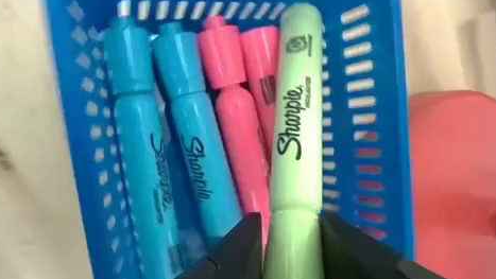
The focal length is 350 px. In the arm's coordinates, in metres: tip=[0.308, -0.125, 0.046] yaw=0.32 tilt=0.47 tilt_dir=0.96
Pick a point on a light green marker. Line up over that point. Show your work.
Light green marker: pixel (295, 132)
Where the gripper would land: (291, 224)
Error right in the picture ≈ 0.003 m
Error up in the picture ≈ 0.029 m
Picture right, in the arm's axes = (cos(yaw), sin(yaw)) = (cos(0.32), sin(0.32)) = (0.949, 0.315)
Picture up, in the arm's axes = (-sin(yaw), cos(yaw)) = (-0.315, 0.949)
Move = error right × picture right + error up × picture up = 0.003 × (0.949, 0.315) + 0.029 × (-0.315, 0.949) = (-0.006, 0.028) m
New position = tip + move = (0.308, -0.125) + (-0.006, 0.028) = (0.302, -0.097) m
Distance to move = √((-0.006)² + 0.028²) = 0.029 m
Already lined up (within 0.02 m)? 0.029 ≥ 0.02, so no
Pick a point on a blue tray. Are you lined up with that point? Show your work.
Blue tray: pixel (374, 99)
Where the gripper would land: (291, 224)
Error right in the picture ≈ 0.040 m
Error up in the picture ≈ 0.042 m
Picture right, in the arm's axes = (cos(yaw), sin(yaw)) = (cos(0.32), sin(0.32)) = (0.949, 0.315)
Picture up, in the arm's axes = (-sin(yaw), cos(yaw)) = (-0.315, 0.949)
Move = error right × picture right + error up × picture up = 0.040 × (0.949, 0.315) + 0.042 × (-0.315, 0.949) = (0.025, 0.052) m
New position = tip + move = (0.308, -0.125) + (0.025, 0.052) = (0.333, -0.073) m
Distance to move = √(0.025² + 0.052²) = 0.058 m
Lined up (within 0.02 m)? 0.058 ≥ 0.02, so no
